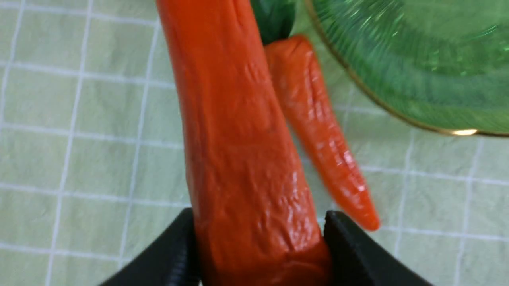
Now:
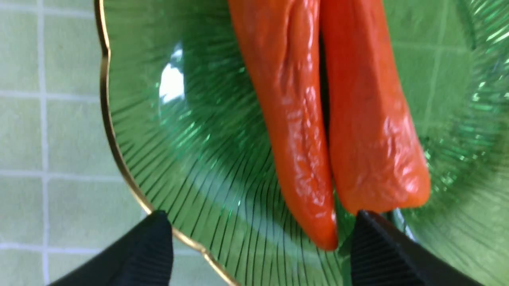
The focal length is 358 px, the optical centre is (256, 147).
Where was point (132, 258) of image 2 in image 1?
on the gripper
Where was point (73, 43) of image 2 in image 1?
out of view
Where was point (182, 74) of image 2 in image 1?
out of view
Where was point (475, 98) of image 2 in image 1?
out of view
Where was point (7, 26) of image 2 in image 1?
out of view
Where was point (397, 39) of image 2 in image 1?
out of view
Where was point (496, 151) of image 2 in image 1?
out of view
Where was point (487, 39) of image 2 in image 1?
out of view
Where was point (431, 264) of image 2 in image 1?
on the gripper
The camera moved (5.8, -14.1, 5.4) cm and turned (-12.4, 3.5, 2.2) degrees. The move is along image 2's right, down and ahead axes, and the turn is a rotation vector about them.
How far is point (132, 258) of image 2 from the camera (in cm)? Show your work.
In image 1: it moves with the camera, so can't triangulate
Depth ≈ 8.5 cm
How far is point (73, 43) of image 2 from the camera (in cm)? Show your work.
In image 1: out of view, so can't triangulate
Depth ≈ 16.5 cm
